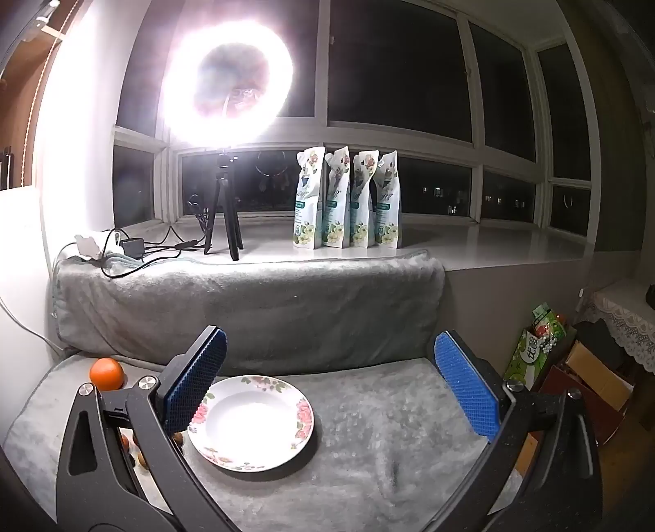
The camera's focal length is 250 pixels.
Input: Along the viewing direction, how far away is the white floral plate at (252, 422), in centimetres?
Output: approx. 29.8 centimetres
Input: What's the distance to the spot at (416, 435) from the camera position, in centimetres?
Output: approx. 27.5 centimetres
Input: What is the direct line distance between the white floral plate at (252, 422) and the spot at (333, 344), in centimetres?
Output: approx. 19.4 centimetres
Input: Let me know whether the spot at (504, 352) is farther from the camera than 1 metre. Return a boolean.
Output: false
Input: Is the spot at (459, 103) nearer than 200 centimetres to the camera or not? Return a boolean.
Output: true
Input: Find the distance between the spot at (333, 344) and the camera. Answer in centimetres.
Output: approx. 42.2 centimetres
